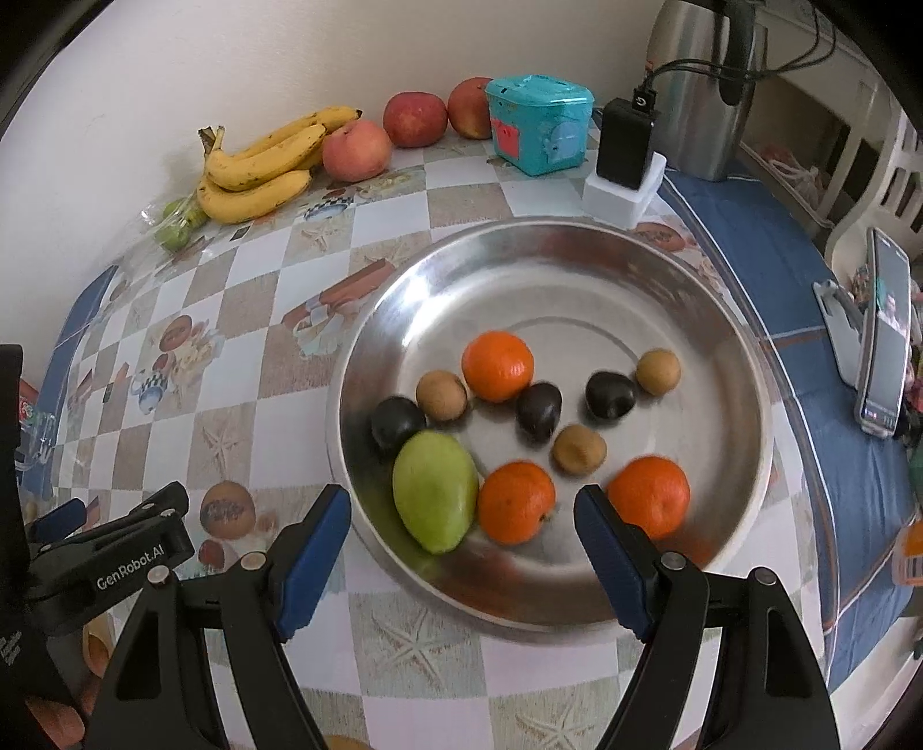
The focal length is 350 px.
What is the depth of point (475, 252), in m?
0.207
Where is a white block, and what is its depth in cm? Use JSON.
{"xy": [620, 206], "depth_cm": 22.4}
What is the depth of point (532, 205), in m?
0.256
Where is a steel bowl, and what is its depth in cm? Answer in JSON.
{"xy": [591, 297], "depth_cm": 20.8}
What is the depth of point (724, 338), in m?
0.160
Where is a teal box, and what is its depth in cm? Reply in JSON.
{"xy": [540, 115], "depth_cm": 21.4}
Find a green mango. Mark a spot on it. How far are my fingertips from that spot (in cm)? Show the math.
Where the fingertips would meet: at (462, 494), depth ≈ 12.9 cm
Green mango: at (434, 480), depth ≈ 14.4 cm
Ahead = object depth − fingertip depth = 14.4 − 12.9 = 1.5 cm
Right of the fingertips ≈ -1.2 cm
Down from the fingertips ≈ -0.2 cm
Straight-line distance = √(ahead² + right² + down²) = √(1.5² + (-1.2)² + (-0.2)²) = 1.9 cm
